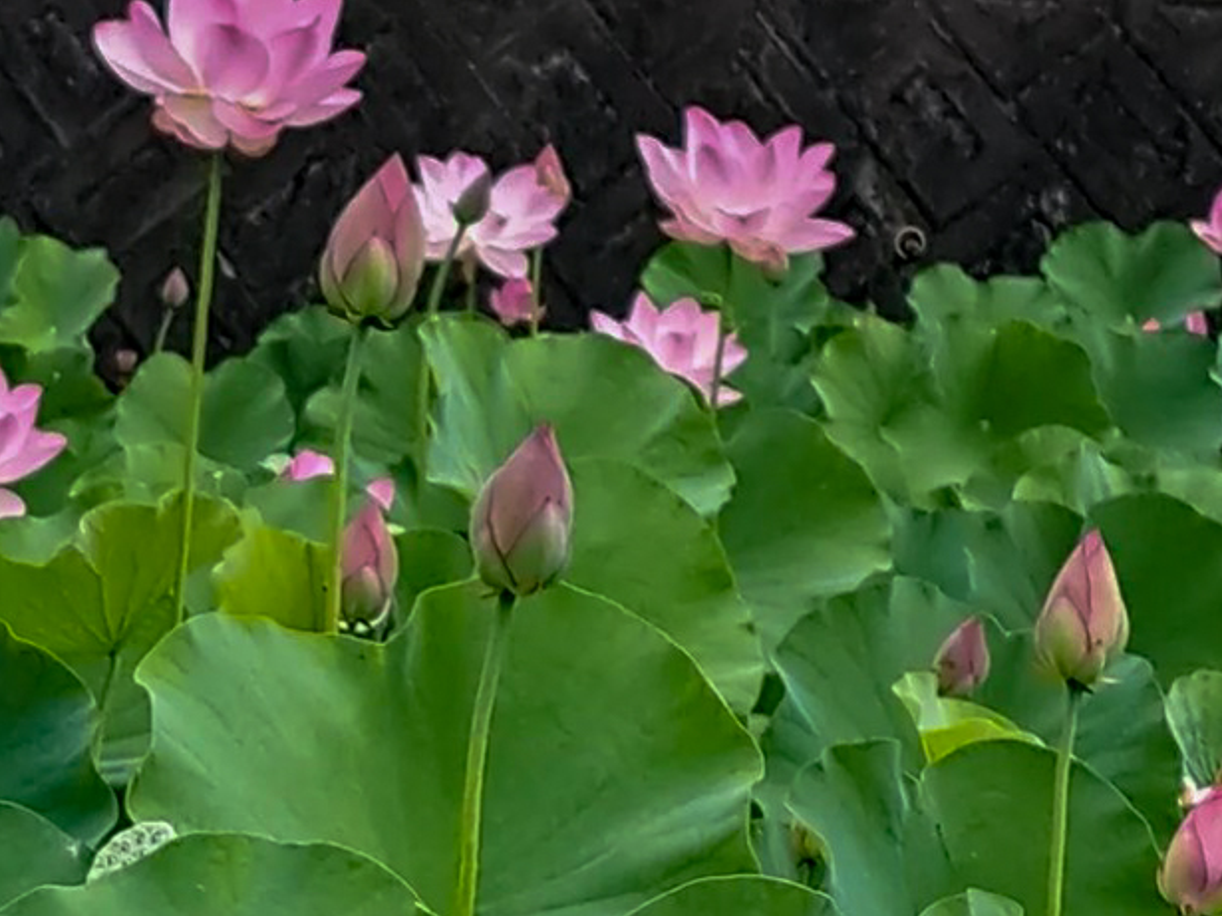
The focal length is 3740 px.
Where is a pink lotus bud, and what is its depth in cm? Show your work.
Location: (525, 517)
Opposite edges: (509, 595), (543, 424)
Size in the image = √((543 − 509)² + (595 − 424)²) = 174 px
Physical size ≈ 8.2 cm
Distance from the camera = focal length × physical size ÷ size in the image = 3740 × 8.2 ÷ 174 = 176.3 cm
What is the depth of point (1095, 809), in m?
2.162
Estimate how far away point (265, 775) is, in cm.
196.7
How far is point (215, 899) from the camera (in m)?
1.685
